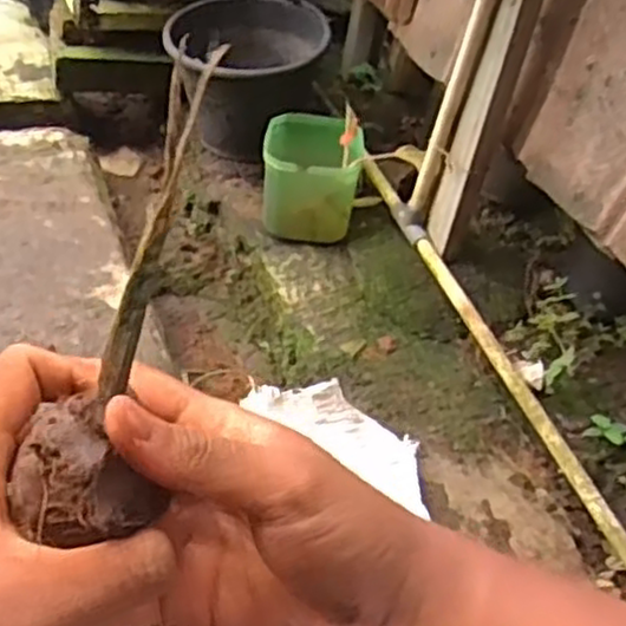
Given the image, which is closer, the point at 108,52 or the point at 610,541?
the point at 610,541

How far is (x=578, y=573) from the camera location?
103.9cm

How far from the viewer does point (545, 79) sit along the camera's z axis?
43.71 inches

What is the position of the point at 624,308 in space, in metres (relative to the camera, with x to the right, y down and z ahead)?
(0.466, -0.007, 1.288)

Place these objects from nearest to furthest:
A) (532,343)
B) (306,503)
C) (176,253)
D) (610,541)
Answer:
(306,503) < (610,541) < (532,343) < (176,253)

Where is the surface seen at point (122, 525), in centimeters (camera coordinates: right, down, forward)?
(-6.2, 6.9, 28.2)

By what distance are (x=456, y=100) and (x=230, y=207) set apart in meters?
0.481

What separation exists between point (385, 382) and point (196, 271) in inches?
19.90

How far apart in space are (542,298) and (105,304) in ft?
2.156

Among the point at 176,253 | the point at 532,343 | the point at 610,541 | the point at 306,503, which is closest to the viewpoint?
the point at 306,503

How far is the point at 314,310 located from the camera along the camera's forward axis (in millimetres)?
1308

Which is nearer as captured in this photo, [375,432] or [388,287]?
[375,432]

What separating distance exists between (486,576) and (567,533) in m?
0.801

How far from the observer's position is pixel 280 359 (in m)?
1.357

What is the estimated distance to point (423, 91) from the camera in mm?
1670

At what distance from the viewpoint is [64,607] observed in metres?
0.268

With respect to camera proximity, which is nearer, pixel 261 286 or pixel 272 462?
pixel 272 462

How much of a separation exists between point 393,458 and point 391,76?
3.062 feet

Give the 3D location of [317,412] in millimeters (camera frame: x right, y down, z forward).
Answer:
(5, 125, 1090)

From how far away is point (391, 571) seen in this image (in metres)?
0.310

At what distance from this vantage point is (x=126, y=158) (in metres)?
1.733

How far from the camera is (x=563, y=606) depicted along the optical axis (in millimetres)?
307

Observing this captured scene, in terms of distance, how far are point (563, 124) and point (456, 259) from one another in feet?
0.927
